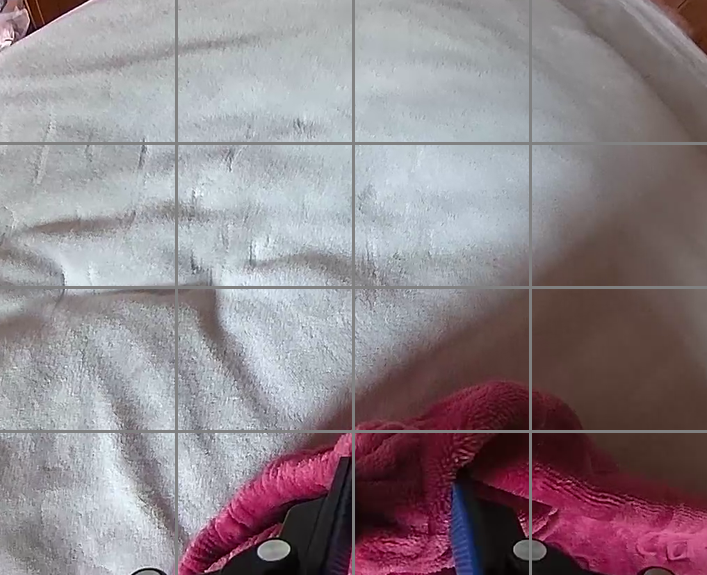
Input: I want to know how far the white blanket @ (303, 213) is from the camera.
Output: 22.2 cm
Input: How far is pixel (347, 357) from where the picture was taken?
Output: 20.5 cm
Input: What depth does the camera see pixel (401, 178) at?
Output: 22.4 cm
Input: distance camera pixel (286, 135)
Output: 22.2 cm
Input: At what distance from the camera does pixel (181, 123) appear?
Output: 22.3 cm
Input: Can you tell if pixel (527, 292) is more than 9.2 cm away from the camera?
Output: Yep
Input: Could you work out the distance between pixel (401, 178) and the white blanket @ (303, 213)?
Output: 5.4 cm
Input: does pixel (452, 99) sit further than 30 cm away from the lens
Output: Nope
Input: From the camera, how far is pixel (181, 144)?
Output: 22.2 cm
